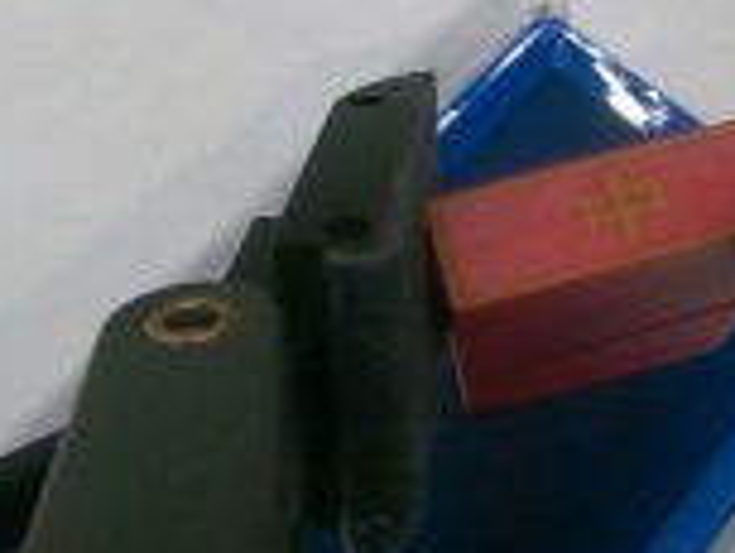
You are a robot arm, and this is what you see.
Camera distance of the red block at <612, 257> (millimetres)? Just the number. 95
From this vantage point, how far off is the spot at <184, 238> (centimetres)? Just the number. 20.0
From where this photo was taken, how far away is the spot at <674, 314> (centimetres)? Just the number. 10.8
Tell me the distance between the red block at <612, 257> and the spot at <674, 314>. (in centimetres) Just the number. 1.7
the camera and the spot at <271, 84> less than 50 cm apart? Yes.
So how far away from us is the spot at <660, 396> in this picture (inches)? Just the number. 6.6
